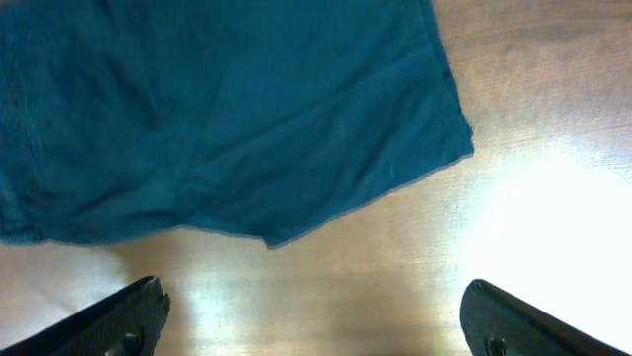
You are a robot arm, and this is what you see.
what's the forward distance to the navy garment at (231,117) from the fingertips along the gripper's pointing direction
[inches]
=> approx. 9.0 inches
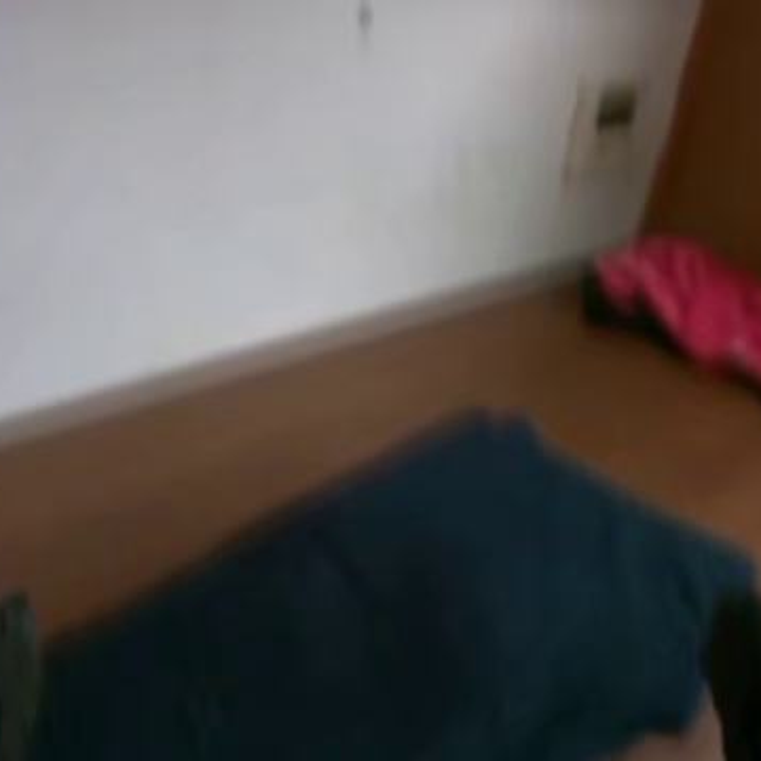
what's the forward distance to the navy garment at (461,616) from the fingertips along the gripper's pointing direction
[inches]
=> approx. 11.4 inches
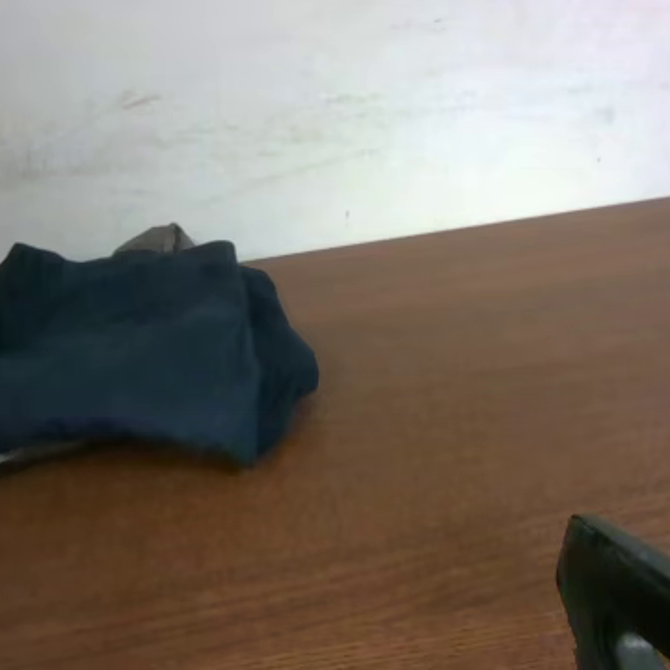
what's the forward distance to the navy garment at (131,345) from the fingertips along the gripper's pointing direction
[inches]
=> approx. 10.6 inches
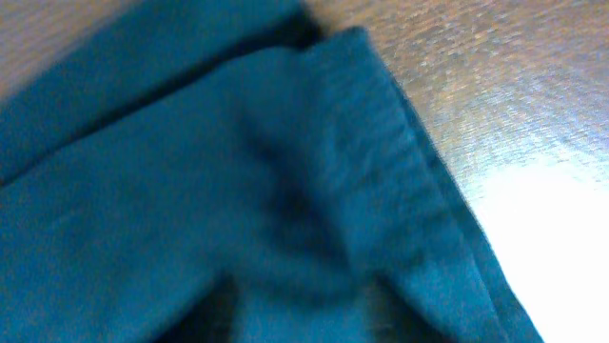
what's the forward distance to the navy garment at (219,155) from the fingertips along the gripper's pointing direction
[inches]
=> approx. 1.4 inches
